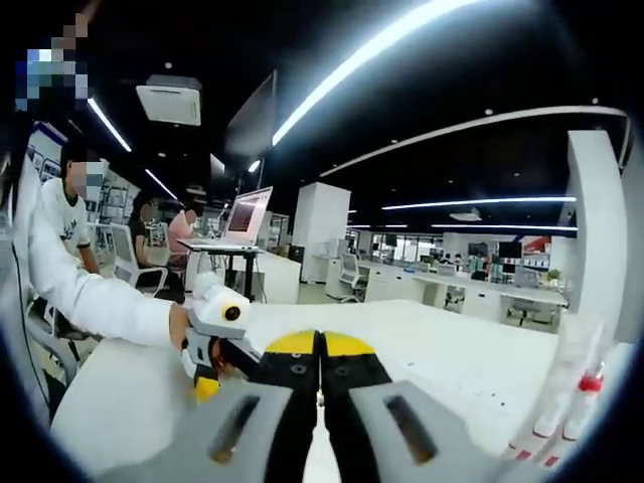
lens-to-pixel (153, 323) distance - 0.33 m
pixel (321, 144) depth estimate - 3.38 m
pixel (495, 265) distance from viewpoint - 3.51 m
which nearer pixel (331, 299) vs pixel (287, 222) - pixel (331, 299)
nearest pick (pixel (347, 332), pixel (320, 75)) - pixel (347, 332)
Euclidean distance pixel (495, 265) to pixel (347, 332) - 4.85 m
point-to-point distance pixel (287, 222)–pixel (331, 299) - 2.48 m
